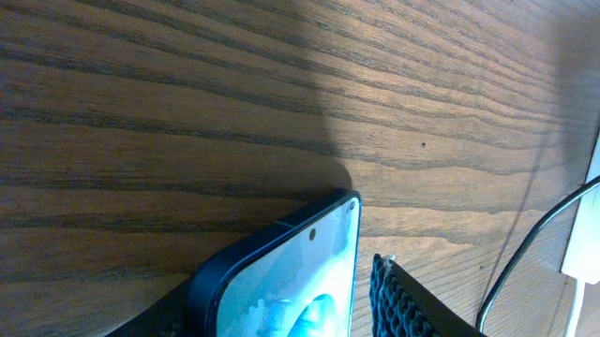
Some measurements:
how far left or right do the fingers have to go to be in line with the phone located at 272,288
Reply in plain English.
My estimate is 0.3 inches left.
